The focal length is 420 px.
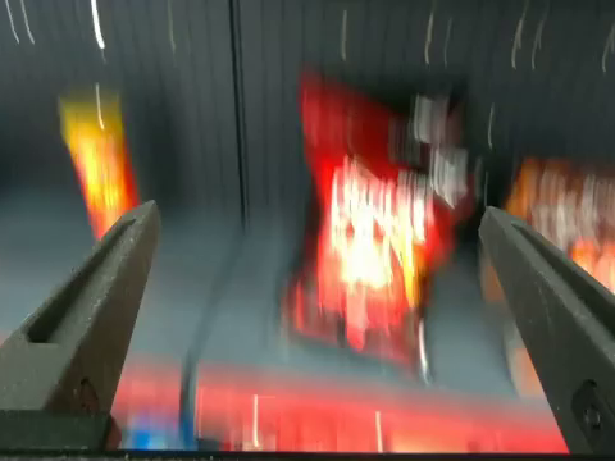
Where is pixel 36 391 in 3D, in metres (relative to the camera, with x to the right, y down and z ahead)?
(-0.042, 0.025, 0.064)

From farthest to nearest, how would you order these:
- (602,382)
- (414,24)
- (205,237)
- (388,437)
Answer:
(205,237)
(414,24)
(388,437)
(602,382)

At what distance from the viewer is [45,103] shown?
0.60m

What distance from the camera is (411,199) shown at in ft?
1.39

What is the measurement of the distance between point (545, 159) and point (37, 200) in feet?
2.46

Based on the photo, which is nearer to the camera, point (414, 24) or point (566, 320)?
point (566, 320)

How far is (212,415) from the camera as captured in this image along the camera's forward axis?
1.364ft

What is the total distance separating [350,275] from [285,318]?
10.4cm

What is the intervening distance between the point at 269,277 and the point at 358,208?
0.17 m

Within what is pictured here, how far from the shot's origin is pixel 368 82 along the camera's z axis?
52.9 cm

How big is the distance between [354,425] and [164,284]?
0.28m

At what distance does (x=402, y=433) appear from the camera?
39.6 centimetres

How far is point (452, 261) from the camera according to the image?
22.53 inches

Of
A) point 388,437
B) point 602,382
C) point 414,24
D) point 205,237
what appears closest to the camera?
point 602,382

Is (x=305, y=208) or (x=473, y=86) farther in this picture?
(x=305, y=208)

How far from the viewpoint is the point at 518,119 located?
1.765ft

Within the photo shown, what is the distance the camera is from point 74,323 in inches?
3.05

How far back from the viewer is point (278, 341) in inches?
18.32

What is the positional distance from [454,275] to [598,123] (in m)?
0.26

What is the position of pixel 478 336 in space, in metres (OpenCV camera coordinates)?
(0.191, 0.119, 0.481)

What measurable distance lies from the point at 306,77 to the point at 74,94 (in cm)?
33.3

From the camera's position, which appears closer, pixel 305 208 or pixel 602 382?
pixel 602 382

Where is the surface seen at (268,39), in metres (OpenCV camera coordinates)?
(-0.049, -0.232, 0.508)
